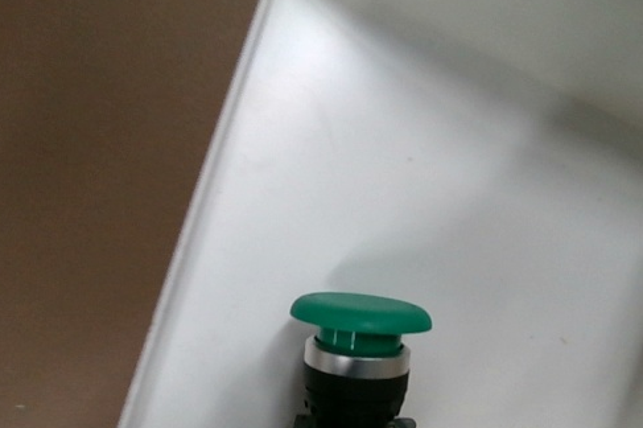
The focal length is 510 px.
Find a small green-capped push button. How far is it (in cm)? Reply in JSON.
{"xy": [363, 325], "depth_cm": 12.1}
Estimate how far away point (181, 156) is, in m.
0.230
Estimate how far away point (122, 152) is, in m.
0.226
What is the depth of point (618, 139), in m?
0.167
